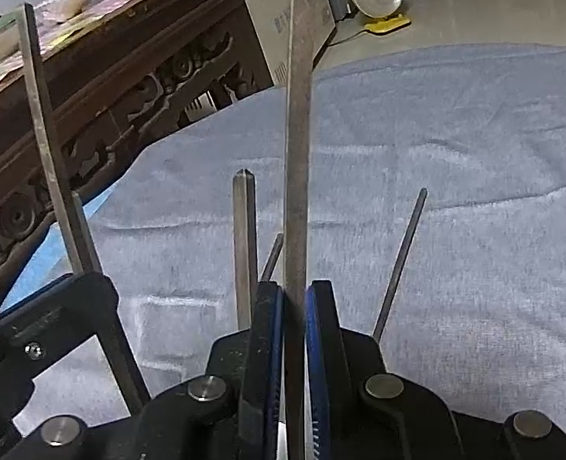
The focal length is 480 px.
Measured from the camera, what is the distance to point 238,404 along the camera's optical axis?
8.2cm

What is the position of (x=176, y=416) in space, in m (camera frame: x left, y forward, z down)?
(0.018, 0.076, 0.032)

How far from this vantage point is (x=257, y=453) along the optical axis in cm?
7.2

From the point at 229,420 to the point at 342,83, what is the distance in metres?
0.654

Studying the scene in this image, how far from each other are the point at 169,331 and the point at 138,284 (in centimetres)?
8.1

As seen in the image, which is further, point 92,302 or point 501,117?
point 501,117

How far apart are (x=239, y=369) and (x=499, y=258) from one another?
12.34 inches

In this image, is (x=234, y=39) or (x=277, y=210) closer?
(x=277, y=210)

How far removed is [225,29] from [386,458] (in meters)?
0.971

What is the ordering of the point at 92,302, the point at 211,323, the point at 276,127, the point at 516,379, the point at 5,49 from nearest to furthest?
1. the point at 92,302
2. the point at 516,379
3. the point at 211,323
4. the point at 276,127
5. the point at 5,49

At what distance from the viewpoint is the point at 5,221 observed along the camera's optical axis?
1.720ft

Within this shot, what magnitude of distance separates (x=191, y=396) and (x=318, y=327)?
0.034 m

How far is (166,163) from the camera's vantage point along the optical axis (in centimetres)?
64.1

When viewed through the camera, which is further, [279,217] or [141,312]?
[279,217]

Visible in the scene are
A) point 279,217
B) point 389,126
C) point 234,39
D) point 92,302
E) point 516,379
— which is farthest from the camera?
point 234,39

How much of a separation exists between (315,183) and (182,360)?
236mm

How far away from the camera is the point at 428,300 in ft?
1.134

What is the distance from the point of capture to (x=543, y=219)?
360 millimetres

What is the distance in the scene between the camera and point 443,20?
7.990 ft

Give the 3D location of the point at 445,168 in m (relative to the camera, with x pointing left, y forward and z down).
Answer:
(-0.163, 0.454, -0.059)

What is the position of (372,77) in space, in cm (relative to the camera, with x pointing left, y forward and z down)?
(-13.1, 66.3, -22.1)

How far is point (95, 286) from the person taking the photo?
14.6cm

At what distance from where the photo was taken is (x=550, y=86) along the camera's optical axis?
50.6cm
